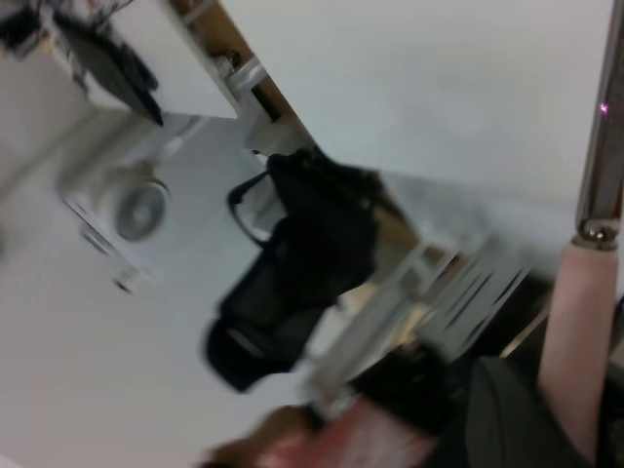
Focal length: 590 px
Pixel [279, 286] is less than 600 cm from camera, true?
Yes

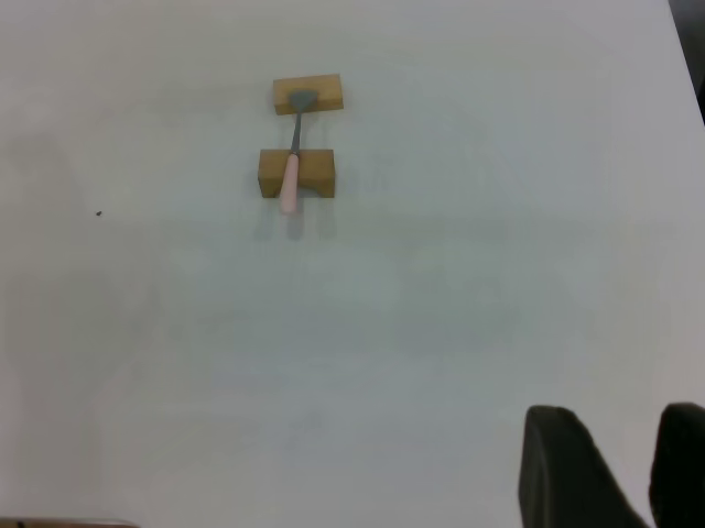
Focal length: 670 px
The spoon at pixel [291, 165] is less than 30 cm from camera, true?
No

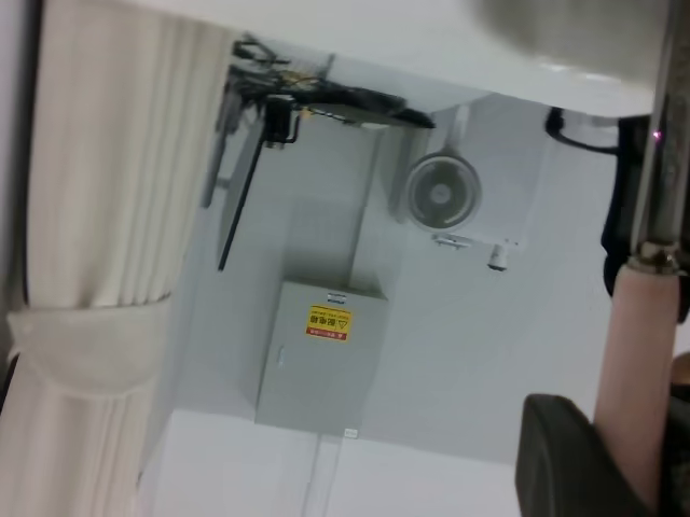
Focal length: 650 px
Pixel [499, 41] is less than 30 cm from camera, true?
No

